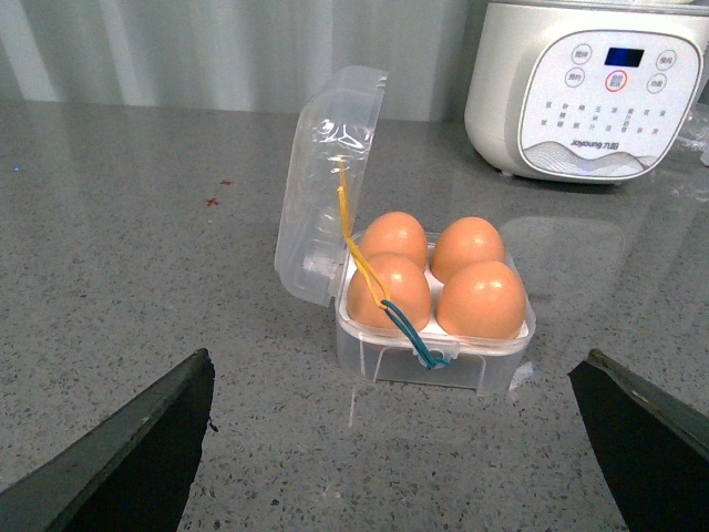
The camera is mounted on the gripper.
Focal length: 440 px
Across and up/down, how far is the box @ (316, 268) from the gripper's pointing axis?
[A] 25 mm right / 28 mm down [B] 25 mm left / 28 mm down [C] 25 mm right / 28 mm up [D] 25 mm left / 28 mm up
B

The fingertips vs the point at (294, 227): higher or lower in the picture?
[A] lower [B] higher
A

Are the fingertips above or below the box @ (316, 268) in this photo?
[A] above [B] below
B

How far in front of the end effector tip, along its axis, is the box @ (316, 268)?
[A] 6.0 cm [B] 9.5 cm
B

